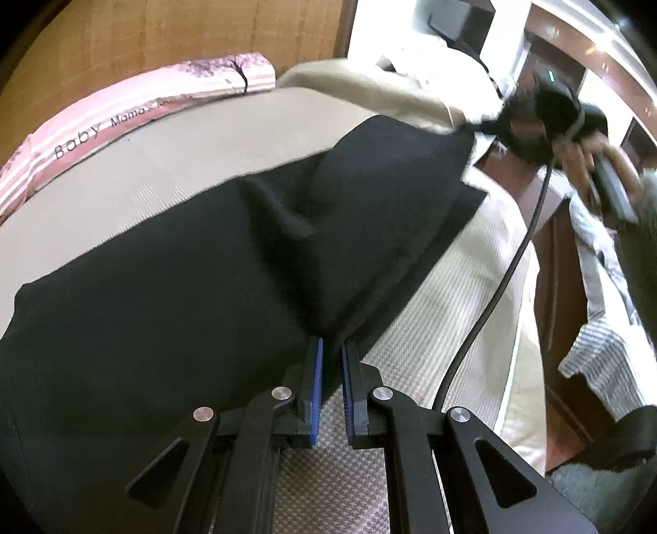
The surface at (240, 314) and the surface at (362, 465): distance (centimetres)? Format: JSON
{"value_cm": 11.2}

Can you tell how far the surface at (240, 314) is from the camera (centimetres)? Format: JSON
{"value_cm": 14.2}

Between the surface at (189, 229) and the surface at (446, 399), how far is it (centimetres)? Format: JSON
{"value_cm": 22.4}

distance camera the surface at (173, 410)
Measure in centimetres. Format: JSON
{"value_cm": 10.5}

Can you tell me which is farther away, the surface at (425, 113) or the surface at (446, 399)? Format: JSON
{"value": "surface at (425, 113)"}

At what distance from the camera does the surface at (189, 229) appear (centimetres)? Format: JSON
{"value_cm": 17.3}

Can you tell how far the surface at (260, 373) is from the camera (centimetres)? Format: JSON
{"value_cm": 12.5}

